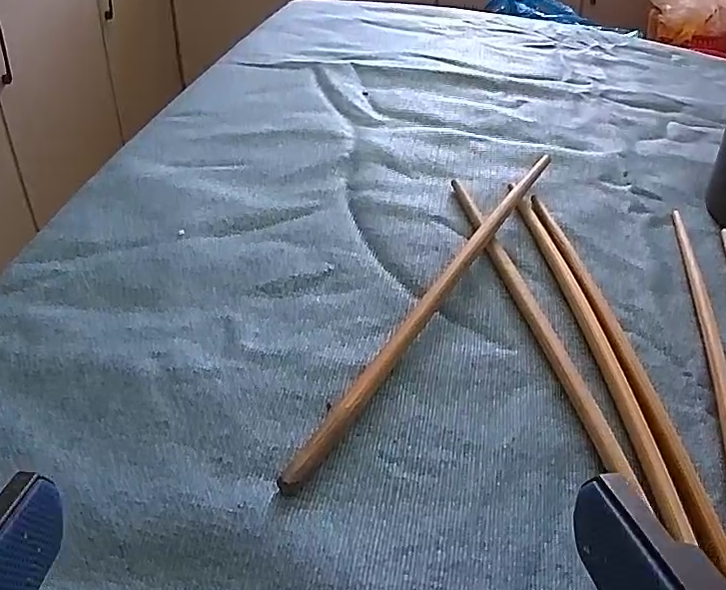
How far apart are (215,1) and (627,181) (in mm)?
1467

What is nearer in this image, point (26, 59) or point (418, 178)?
point (418, 178)

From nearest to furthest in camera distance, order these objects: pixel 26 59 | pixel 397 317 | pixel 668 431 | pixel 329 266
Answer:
1. pixel 668 431
2. pixel 397 317
3. pixel 329 266
4. pixel 26 59

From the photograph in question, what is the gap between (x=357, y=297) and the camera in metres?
0.252

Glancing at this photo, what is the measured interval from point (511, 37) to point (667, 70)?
0.157 m

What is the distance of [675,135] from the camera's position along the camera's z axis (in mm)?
397

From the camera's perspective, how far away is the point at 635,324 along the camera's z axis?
245 mm

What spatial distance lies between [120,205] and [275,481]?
18.3 centimetres

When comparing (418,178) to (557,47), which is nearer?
(418,178)

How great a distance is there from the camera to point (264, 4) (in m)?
1.482

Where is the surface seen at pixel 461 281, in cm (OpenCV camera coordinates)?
(4.2, -0.6, 26.1)

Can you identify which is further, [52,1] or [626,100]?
[52,1]

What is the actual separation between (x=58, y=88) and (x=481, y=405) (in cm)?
120.2

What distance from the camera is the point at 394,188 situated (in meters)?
0.315

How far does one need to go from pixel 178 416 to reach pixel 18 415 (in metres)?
0.062

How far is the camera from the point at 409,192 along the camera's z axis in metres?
0.314

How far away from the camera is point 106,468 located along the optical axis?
18.1 cm

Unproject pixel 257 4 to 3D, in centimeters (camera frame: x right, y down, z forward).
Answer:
(-27.0, -77.0, 148.0)

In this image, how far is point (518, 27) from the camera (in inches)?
22.52

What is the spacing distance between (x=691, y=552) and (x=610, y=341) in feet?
0.533

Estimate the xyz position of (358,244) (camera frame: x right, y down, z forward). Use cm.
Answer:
(-0.2, -2.3, 28.0)

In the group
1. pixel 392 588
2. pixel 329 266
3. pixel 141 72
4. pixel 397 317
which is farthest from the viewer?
pixel 141 72

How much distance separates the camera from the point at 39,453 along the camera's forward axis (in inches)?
7.18
